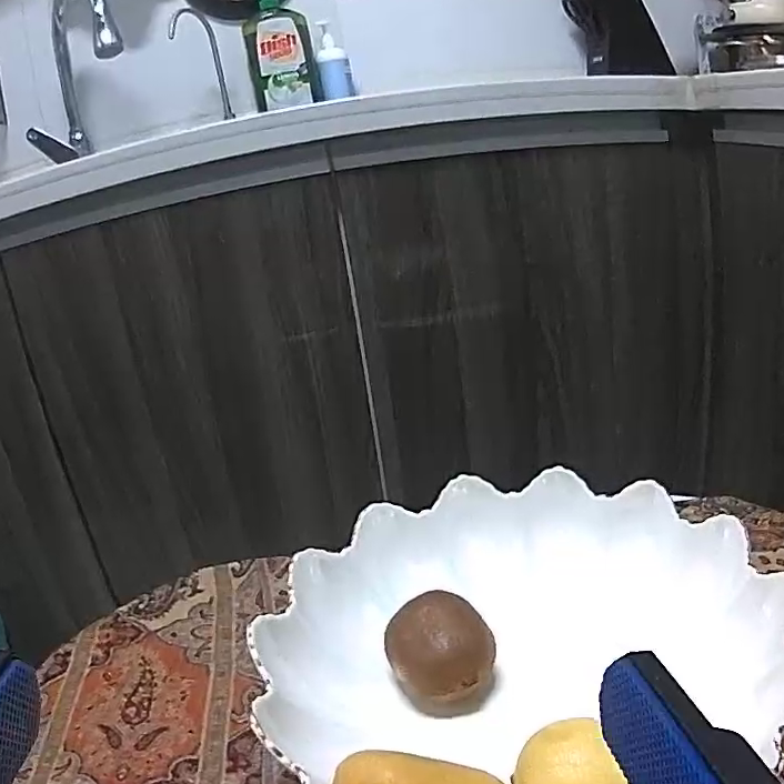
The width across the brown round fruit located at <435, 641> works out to 5.4 cm.
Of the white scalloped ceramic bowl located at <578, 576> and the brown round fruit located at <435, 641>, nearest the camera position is the brown round fruit.
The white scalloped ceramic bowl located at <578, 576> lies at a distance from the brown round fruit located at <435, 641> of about 12.3 cm.
